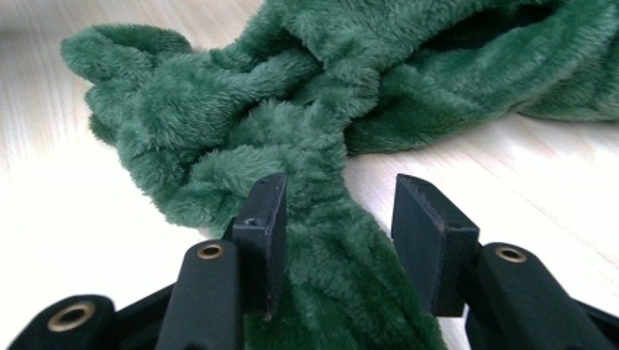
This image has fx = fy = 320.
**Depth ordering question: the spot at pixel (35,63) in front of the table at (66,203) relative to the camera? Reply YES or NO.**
NO

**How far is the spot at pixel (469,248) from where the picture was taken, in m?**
0.067 m

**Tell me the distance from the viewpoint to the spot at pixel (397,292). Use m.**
0.098 m

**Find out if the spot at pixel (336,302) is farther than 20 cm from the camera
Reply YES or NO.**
NO

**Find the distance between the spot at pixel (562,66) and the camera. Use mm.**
113 mm

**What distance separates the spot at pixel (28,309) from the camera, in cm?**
14.1 cm

